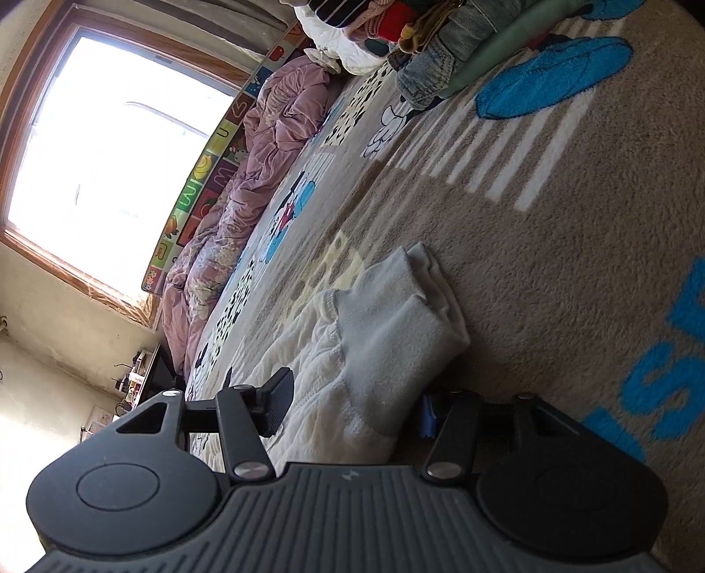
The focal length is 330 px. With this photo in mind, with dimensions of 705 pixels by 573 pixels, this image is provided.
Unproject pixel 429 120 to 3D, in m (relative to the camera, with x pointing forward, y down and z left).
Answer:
(0.263, -0.162, -0.074)

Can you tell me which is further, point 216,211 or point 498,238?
point 216,211

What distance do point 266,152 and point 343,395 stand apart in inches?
53.60

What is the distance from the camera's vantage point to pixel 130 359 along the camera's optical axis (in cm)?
181.5

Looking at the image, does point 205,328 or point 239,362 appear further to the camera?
point 205,328

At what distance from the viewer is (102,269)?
1.584 metres

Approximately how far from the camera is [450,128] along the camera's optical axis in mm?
217

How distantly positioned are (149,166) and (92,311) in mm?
997

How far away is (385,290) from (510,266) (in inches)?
2.27

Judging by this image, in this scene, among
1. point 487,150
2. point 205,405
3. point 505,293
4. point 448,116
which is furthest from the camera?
point 448,116

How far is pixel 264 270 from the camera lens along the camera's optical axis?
621 mm

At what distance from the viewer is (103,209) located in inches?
55.92

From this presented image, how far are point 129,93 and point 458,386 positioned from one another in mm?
2011

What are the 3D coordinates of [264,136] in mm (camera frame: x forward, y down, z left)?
(1303, -716, 374)

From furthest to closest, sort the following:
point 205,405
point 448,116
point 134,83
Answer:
point 134,83 > point 448,116 > point 205,405

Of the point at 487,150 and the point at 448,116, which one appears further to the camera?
the point at 448,116

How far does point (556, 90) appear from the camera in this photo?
128 mm

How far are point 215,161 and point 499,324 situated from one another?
5.519 ft

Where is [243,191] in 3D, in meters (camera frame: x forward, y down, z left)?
(1.264, -0.438, 0.432)

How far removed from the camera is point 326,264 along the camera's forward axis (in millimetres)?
324

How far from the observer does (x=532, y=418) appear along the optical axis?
0.225 ft

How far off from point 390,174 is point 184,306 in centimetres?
144.3

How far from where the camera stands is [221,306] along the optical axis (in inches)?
43.00
